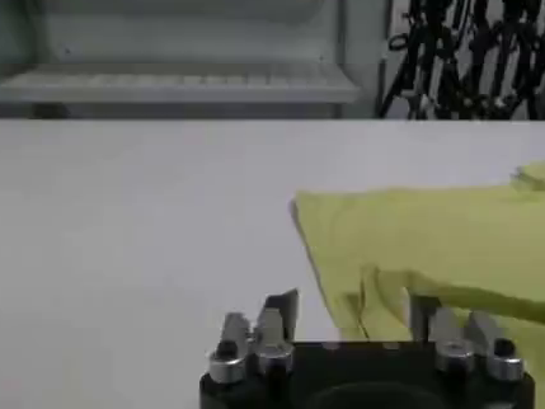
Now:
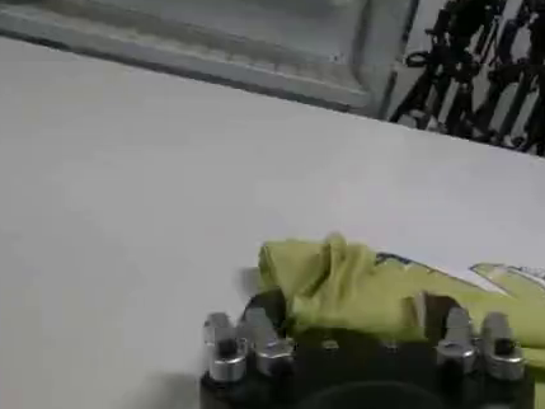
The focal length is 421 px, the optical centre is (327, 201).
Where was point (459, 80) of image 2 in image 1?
[442, 56]
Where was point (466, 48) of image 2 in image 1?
[443, 23]
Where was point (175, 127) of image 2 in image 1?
[218, 171]
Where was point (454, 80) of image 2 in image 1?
[437, 56]
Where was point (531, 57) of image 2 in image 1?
[506, 18]
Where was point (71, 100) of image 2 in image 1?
[126, 167]
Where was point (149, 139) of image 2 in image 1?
[202, 187]
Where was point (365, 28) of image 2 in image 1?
[342, 23]
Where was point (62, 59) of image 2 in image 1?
[98, 127]
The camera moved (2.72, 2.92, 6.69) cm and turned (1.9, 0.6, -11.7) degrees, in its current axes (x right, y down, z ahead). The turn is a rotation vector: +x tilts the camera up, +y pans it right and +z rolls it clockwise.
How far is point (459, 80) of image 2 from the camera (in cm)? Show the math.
Match in image 1: (442, 56)
Lens distortion: small
Without the rotation = (442, 56) rotated by (-1.9, -0.6, 11.7) degrees = (461, 97)
Disparity in y = 97 - 80 = 17 px
Pixels from centre = 97 - 201 = -104 px
Depth = (focal length × move down - pixels from centre × move ahead) / disparity = (421 × 2.92 - (-104) × 6.69) / 17 = (1229.32 - (-695.76)) / 17 = 1925.08 / 17 = 113.2 cm
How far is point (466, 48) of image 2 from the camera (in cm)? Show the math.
Match in image 1: (443, 23)
Lens distortion: small
Without the rotation = (443, 23) rotated by (-1.9, -0.6, 11.7) degrees = (469, 66)
Disparity in y = 66 - 48 = 18 px
Pixels from centre = 66 - 201 = -135 px
Depth = (focal length × move down - pixels from centre × move ahead) / disparity = (421 × 2.92 - (-135) × 6.69) / 18 = (1229.32 - (-903.15)) / 18 = 2132.47 / 18 = 118.5 cm
